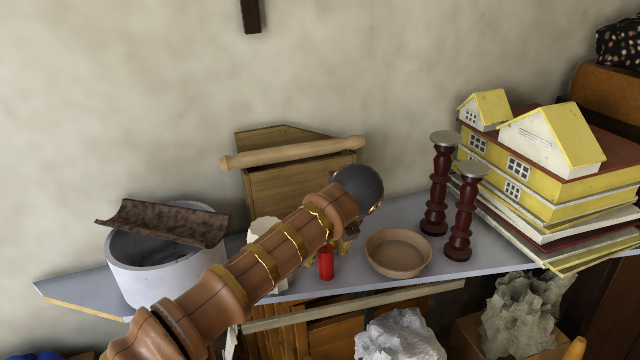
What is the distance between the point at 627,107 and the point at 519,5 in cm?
41.3

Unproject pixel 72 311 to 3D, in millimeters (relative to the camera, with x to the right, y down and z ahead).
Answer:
(-706, 375, 1098)

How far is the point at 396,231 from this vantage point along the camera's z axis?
1.086m

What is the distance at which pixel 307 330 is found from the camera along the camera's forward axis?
3.763 feet

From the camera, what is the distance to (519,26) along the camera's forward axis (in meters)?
1.116

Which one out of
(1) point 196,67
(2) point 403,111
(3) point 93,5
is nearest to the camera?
(3) point 93,5

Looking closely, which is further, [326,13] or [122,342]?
[326,13]

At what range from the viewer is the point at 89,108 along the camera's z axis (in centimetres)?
85.8

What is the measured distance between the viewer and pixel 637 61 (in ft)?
3.469

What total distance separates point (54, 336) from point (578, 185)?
146.5 centimetres

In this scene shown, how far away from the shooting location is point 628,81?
1.068 meters

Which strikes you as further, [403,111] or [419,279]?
[403,111]

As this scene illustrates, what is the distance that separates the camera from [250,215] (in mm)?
1025

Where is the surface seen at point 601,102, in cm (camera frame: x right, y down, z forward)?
(83.3, -22.9, 114.0)

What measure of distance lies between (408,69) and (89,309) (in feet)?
3.360

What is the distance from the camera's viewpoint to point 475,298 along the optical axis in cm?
174.8

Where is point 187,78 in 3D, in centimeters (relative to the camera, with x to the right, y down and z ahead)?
(-30.7, -23.6, 89.3)

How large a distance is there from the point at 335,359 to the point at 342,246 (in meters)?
0.520

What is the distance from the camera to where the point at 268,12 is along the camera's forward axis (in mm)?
880

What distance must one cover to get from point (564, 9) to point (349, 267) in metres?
0.985

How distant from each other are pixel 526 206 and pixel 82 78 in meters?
1.096

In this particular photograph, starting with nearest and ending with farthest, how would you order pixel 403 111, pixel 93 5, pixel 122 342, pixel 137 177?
pixel 122 342 < pixel 93 5 < pixel 137 177 < pixel 403 111
